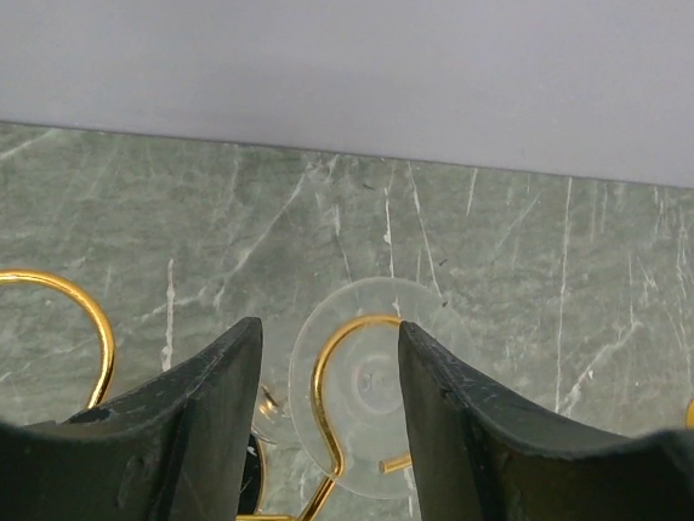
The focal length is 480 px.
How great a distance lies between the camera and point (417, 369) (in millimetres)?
119

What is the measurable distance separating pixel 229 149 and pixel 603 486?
18.11 inches

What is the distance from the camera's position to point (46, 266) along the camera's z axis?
15.19 inches

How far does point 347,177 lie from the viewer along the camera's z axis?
19.86 inches

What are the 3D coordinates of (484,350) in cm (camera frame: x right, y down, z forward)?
(15.2, 9.9, 52.5)

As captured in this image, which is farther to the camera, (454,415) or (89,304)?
(89,304)

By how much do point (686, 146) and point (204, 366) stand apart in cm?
63.0

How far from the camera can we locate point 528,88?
1.334 ft

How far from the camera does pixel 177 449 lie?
75 mm

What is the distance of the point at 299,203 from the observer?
0.479m

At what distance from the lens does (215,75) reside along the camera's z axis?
1.185ft

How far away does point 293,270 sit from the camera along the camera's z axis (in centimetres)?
46.3

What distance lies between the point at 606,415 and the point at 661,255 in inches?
9.70

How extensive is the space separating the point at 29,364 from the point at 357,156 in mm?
361

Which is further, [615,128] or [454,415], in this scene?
[615,128]

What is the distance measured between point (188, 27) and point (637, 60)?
0.333 metres

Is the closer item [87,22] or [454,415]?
[454,415]

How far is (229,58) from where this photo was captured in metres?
0.342

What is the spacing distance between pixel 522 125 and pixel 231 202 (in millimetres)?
298

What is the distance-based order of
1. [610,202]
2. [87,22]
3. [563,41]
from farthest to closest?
[610,202]
[563,41]
[87,22]

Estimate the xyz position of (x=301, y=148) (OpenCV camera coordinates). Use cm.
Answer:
(-4.7, -11.6, 49.5)

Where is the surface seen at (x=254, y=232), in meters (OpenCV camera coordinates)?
(-0.089, -0.027, 0.456)

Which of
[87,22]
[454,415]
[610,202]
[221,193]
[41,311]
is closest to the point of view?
[454,415]
